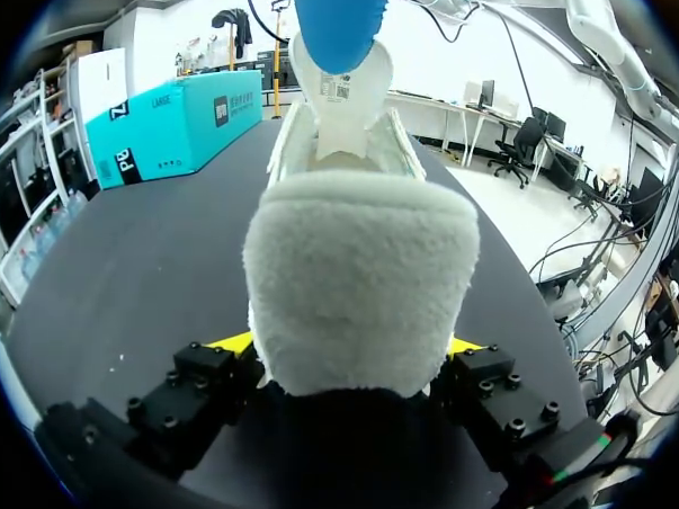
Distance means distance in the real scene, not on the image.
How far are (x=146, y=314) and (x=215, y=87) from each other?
15.06 inches

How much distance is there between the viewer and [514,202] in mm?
1970

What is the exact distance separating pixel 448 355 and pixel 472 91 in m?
3.750

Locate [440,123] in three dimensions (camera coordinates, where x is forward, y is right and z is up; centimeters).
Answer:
(277.3, 143.4, 186.0)

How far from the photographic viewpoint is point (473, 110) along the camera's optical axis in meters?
2.070

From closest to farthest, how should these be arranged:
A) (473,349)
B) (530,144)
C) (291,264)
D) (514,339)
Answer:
(291,264) < (473,349) < (514,339) < (530,144)

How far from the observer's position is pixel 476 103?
236.6cm

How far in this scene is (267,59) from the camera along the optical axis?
1847 millimetres

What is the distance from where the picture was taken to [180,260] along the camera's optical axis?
0.176 m

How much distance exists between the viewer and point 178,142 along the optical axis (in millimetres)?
266

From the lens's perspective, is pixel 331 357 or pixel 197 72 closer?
pixel 331 357

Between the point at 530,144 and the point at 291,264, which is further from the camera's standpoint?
the point at 530,144

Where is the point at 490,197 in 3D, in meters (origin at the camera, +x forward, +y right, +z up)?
(1.964, 1.498, 0.558)

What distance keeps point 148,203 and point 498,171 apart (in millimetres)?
3503

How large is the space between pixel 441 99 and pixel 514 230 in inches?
70.56

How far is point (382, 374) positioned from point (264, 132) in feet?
1.807

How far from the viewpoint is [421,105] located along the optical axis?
2.601 meters

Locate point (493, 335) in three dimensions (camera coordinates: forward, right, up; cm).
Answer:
(13.7, 11.0, -5.9)

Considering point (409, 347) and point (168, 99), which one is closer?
point (409, 347)

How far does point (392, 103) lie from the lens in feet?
8.586

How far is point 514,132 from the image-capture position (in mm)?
2468

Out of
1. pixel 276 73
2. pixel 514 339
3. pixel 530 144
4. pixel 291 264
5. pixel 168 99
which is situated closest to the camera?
pixel 291 264

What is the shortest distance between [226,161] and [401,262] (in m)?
0.384
